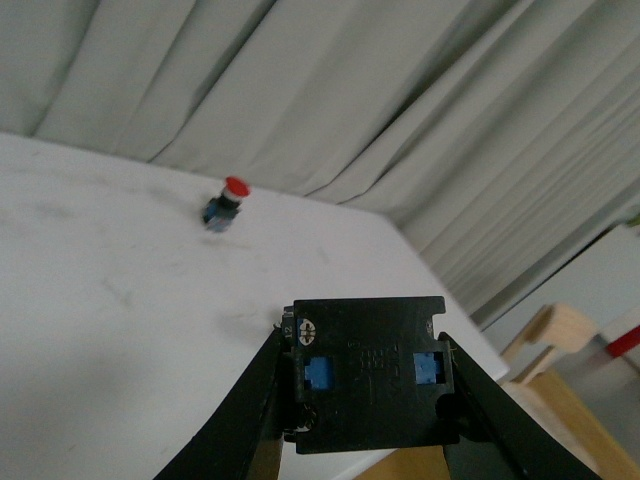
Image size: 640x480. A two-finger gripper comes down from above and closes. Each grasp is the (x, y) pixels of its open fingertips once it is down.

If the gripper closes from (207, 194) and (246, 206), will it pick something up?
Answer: Yes

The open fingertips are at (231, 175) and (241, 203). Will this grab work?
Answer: No

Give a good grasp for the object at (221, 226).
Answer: [[210, 189], [245, 213]]

